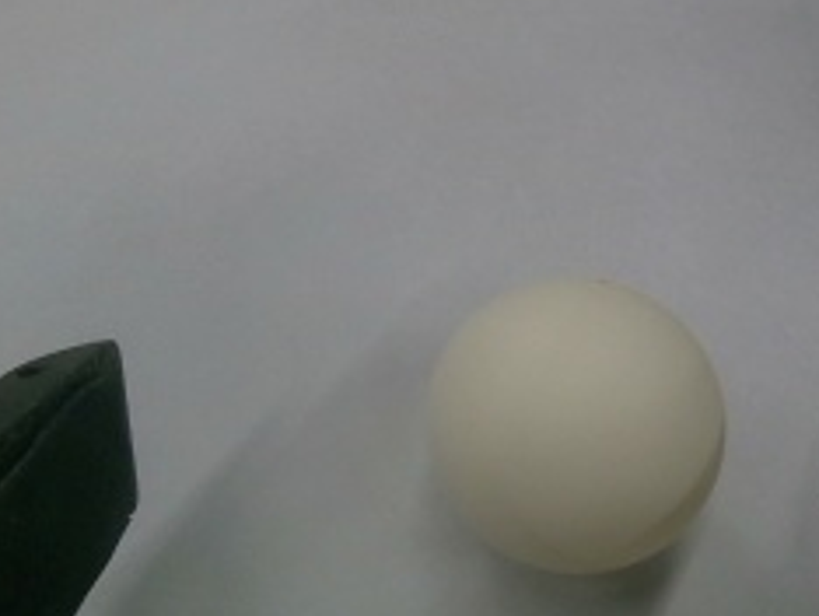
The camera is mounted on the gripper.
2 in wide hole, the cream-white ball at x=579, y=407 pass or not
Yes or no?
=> Yes.
